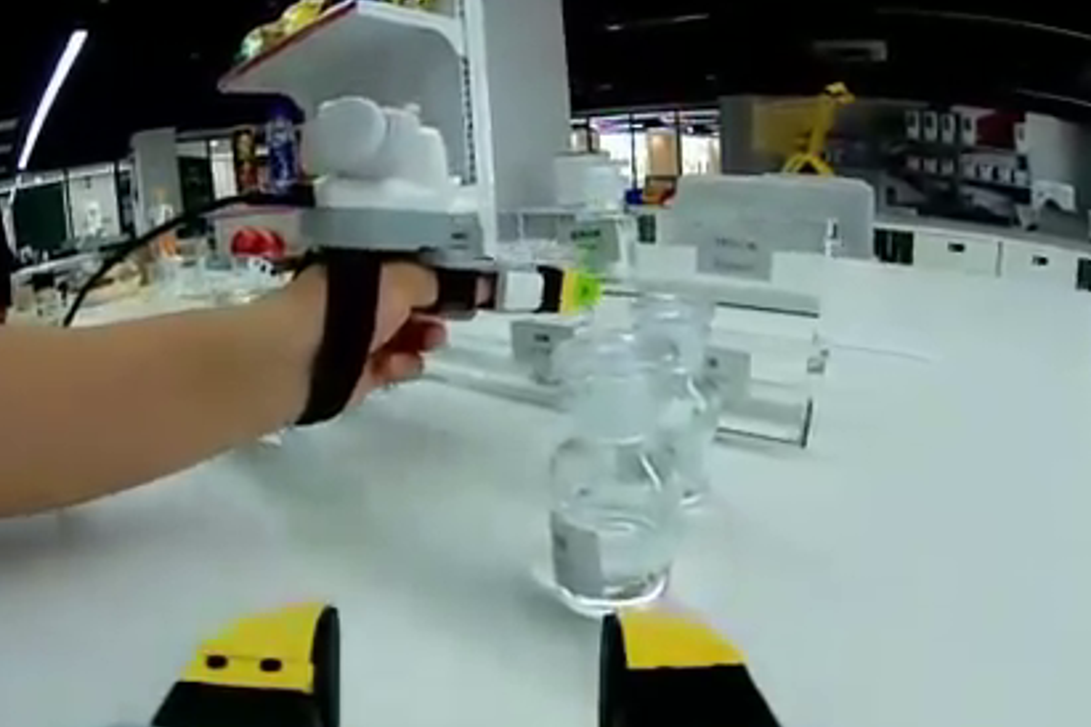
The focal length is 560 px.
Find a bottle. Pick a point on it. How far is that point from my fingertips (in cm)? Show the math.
Where the fingertips would meet: at (520, 572), depth ≈ 12.8 cm
Bottle: at (614, 486), depth ≈ 16.2 cm
Ahead = object depth - fingertip depth = 16.2 - 12.8 = 3.4 cm
Right of the fingertips ≈ 3.1 cm
Down from the fingertips ≈ -1.2 cm
Straight-line distance = sqrt(ahead^2 + right^2 + down^2) = sqrt(3.4^2 + 3.1^2 + (-1.2)^2) = 4.8 cm
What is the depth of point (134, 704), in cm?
12.9
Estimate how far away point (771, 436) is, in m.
0.278
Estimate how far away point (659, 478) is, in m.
0.165
